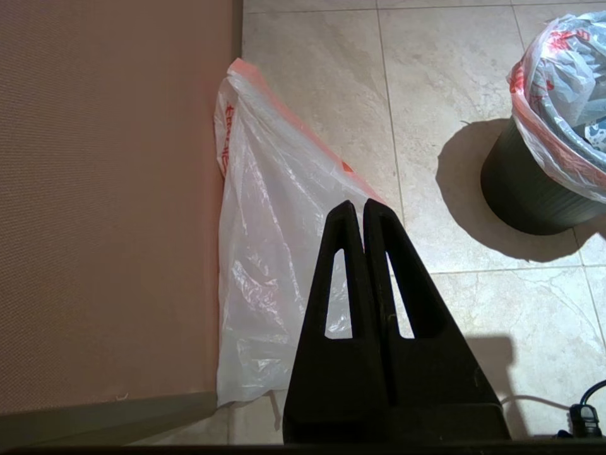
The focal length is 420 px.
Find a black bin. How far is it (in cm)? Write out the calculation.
Location: (524, 195)
Edges: (488, 154), (574, 227)
Span in pixels = √((574 − 488)² + (227 − 154)²) = 113 px
Actual span ≈ 17.9 cm
Distance from the camera = focal length × actual span / span in pixels = 420 × 17.9 / 113 = 66.5 cm
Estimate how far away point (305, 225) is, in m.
0.534
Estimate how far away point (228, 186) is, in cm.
51.4
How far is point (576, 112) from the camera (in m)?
0.572
